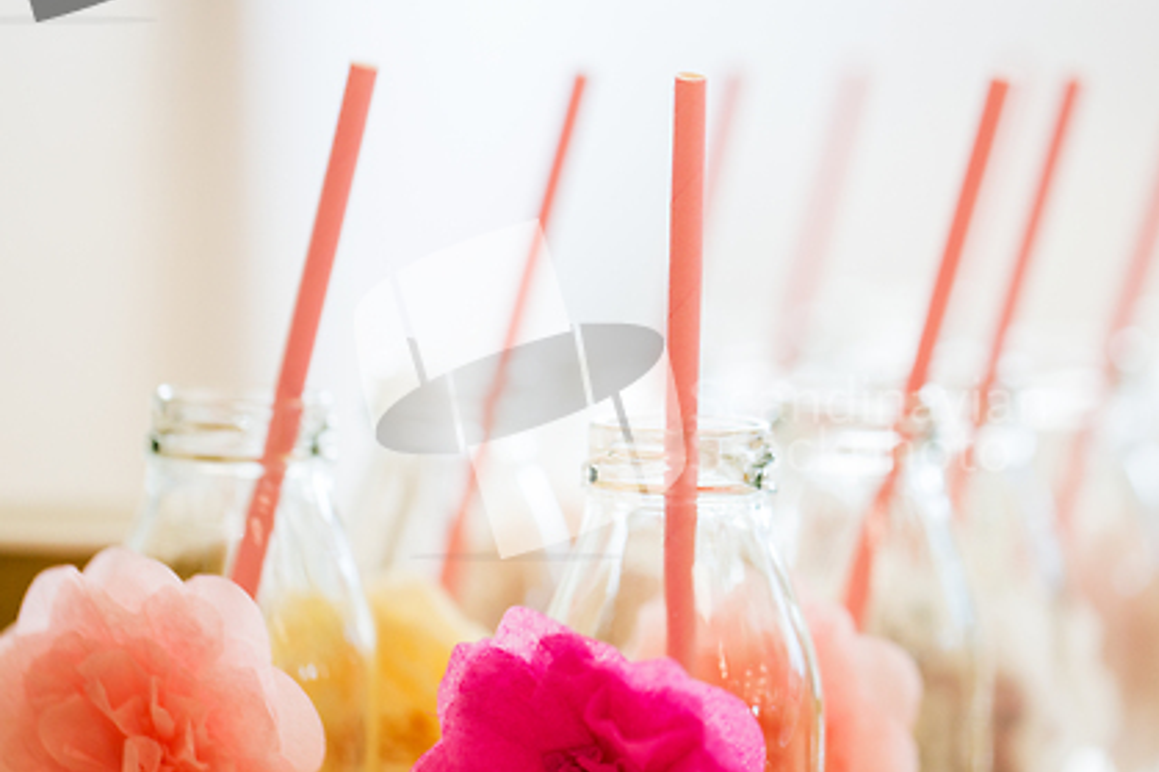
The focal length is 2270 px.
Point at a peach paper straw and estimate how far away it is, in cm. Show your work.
Location: (687, 358)
Opposite edges: (681, 662), (692, 76)
Span in the image = √((692 - 681)² + (662 - 76)²) = 586 px
Physical span ≈ 11.6 cm
Depth = focal length × physical span / span in the image = 2270 × 11.6 / 586 = 44.9 cm
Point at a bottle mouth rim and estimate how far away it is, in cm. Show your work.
Location: (230, 424)
Opposite edges: (150, 421), (333, 424)
Span in the image = √((333 - 150)² + (424 - 421)²) = 183 px
Physical span ≈ 4.0 cm
Depth = focal length × physical span / span in the image = 2270 × 4.0 / 183 = 49.6 cm
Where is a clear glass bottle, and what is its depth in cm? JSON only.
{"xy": [900, 576], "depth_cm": 56.0}
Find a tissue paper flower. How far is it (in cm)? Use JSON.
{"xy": [590, 756], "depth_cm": 42.1}
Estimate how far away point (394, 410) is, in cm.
62.4
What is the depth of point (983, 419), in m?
0.641
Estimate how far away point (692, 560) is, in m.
0.454
